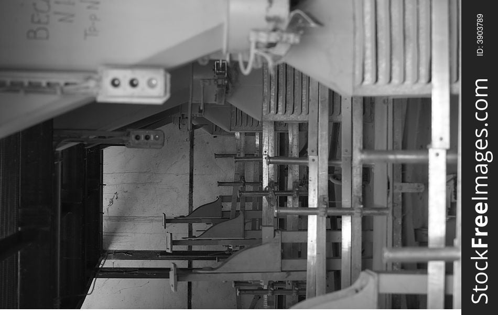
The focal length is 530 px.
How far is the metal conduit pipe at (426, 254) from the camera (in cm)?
257.2
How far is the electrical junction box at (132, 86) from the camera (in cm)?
245.5
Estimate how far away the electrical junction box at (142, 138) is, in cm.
434.4
